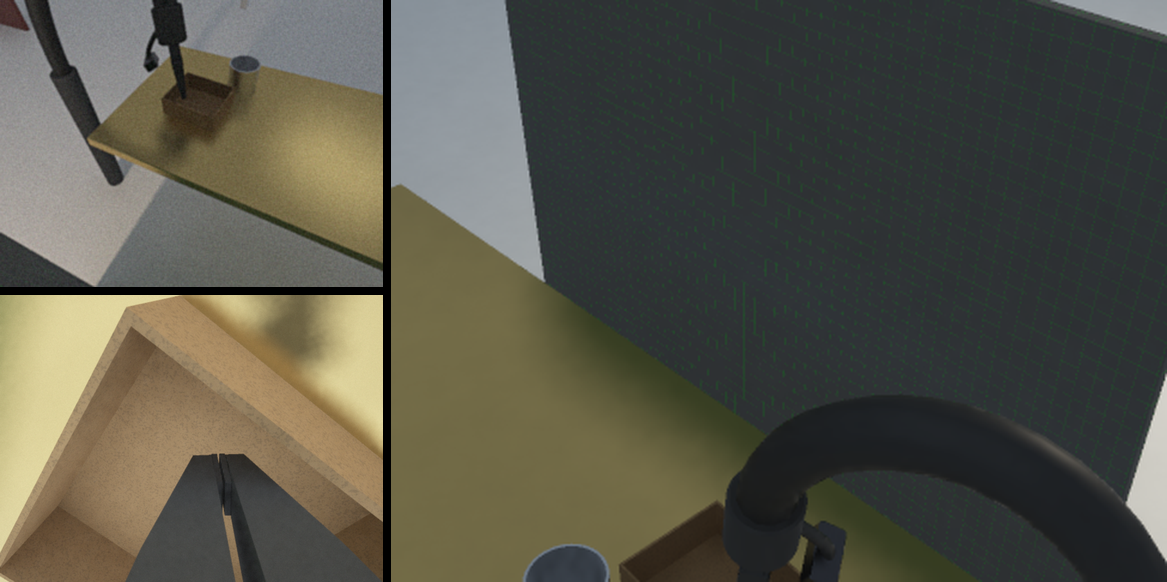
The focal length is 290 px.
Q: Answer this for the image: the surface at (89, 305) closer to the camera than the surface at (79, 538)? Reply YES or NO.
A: YES
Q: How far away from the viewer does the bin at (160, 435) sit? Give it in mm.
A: 154 mm
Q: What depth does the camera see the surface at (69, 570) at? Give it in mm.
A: 176 mm
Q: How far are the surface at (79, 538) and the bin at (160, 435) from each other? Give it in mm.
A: 96 mm
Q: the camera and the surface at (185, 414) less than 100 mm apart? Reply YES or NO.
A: NO
